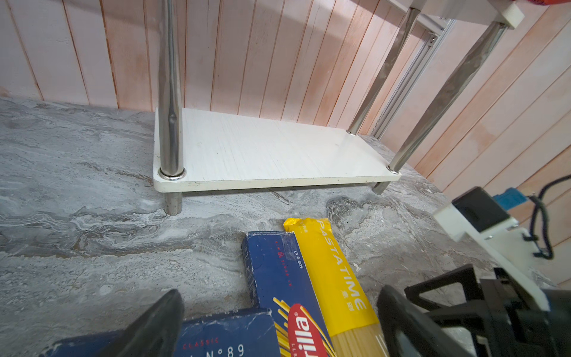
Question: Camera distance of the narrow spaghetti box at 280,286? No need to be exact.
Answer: 21 cm

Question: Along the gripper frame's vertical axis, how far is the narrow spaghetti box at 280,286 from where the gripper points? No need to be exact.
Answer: 10 cm down

